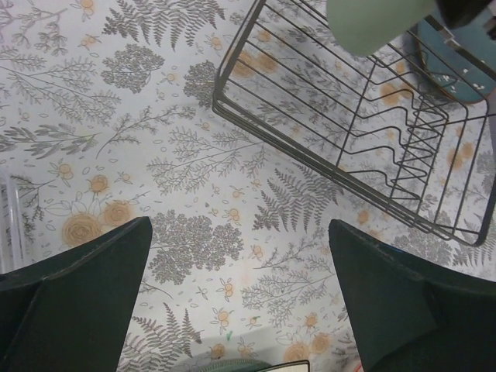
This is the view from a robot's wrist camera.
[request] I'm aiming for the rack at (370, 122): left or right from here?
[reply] From what I can see, right.
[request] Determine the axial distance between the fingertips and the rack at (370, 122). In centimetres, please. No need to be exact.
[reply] The rack at (370, 122) is 31 cm ahead.
